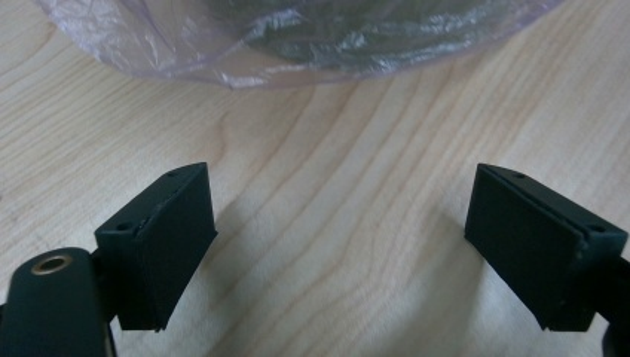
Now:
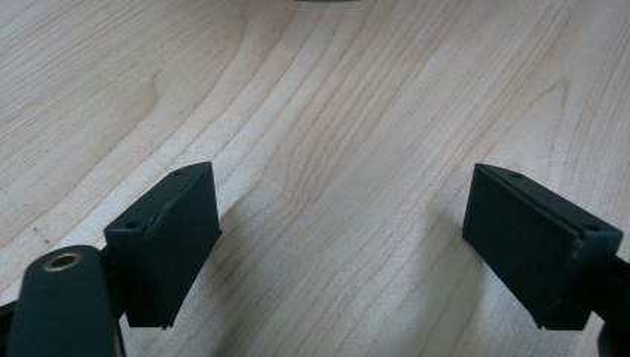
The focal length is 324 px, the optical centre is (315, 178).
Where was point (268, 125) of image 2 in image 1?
[348, 189]
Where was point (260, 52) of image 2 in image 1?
[337, 99]
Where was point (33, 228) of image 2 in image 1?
hidden
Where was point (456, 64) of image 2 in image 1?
[557, 129]
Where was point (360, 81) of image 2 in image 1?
[449, 141]
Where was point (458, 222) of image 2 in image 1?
moved
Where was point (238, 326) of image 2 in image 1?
moved
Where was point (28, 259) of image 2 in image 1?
hidden
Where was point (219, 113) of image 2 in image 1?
[293, 170]
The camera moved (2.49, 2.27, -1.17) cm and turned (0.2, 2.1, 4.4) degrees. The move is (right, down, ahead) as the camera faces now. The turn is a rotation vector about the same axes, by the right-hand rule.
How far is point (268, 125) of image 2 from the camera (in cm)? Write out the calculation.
Same point in image 1: (348, 189)
Lens distortion: small
Without the rotation = (348, 189) rotated by (-0.2, -2.1, -4.4) degrees = (337, 188)
Disparity in x = 337 - 268 = 69 px
Pixels from centre = 337 - 315 = 22 px
Depth = (focal length * move right - pixels from centre * move ahead) / disparity = (324 * 2.49 - 22 * (-1.17)) / 69 = (806.76 - (-25.74)) / 69 = 832.5 / 69 = 12.1 cm
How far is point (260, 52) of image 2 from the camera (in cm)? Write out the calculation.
Same point in image 1: (337, 99)
Lens distortion: small
Without the rotation = (337, 99) rotated by (-0.2, -2.1, -4.4) degrees = (319, 99)
Disparity in x = 319 - 260 = 59 px
Pixels from centre = 319 - 315 = 4 px
Depth = (focal length * move right - pixels from centre * move ahead) / disparity = (324 * 2.49 - 4 * (-1.17)) / 59 = (806.76 - (-4.68)) / 59 = 811.44 / 59 = 13.8 cm
